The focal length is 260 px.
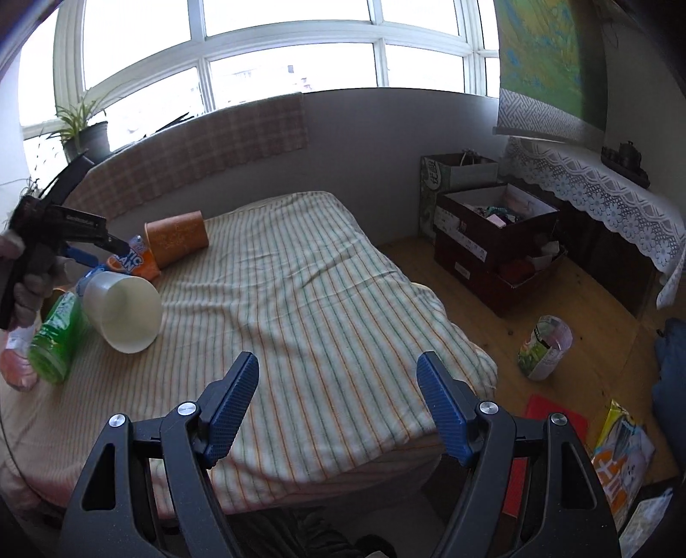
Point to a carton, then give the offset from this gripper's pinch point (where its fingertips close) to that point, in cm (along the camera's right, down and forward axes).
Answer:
(544, 347), offset (33.0, 6.2, 19.0)

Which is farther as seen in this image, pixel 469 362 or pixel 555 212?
pixel 555 212

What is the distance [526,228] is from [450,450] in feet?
1.805

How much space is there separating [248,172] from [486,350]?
0.588m

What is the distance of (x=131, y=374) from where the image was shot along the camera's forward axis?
0.185m

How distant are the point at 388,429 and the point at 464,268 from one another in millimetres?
498

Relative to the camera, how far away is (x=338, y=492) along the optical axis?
12.5cm

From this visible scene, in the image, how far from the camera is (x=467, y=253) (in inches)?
20.35

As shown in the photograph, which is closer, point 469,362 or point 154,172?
point 469,362

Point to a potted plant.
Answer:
(83,133)

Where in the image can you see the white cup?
(122, 306)

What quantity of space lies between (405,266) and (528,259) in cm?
31.3

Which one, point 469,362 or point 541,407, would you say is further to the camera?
point 541,407

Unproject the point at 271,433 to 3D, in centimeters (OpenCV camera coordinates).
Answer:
(-4.2, 9.4, 14.5)

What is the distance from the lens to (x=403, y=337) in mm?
192

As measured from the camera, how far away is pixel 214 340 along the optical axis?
0.208m

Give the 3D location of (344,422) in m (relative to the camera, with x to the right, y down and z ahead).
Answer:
(0.004, 0.084, 0.147)

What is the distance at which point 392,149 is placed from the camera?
57.5cm

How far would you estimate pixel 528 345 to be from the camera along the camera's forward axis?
1.187 ft

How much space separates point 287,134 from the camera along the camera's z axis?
46.5cm
